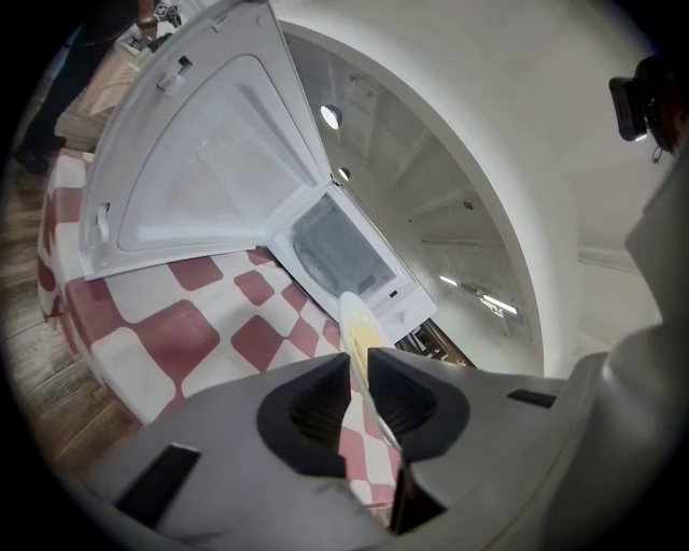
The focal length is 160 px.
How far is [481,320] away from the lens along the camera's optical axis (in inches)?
166.93

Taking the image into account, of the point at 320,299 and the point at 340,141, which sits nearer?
the point at 320,299

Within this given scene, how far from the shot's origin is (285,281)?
401mm

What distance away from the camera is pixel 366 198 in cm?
478.4

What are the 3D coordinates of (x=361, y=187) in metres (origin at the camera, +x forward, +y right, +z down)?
(4.737, 0.300, -2.659)

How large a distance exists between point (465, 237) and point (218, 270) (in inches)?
167.90

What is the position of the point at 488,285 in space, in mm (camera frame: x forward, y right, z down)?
(3592, 3656, 354)

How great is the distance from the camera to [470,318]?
449.6cm

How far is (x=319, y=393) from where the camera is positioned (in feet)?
0.220

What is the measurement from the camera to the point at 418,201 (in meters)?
3.916

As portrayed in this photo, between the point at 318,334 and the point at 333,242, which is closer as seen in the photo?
the point at 318,334

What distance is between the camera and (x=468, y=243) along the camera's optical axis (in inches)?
130.01

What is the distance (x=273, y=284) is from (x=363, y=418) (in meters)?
0.339

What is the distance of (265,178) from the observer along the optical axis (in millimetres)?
192

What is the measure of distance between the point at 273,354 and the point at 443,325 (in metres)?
5.914

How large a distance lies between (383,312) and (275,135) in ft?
1.339

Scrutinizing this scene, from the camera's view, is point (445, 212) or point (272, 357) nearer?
point (272, 357)
